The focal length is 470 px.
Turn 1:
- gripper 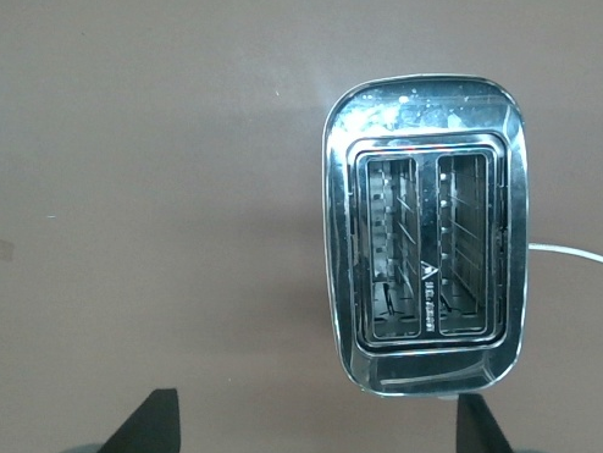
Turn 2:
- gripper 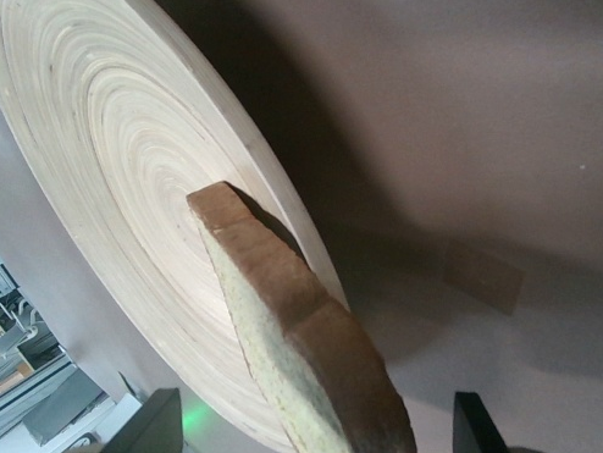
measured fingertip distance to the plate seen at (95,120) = 0.234 m
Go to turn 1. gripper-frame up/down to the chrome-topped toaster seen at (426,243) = 0.028 m up
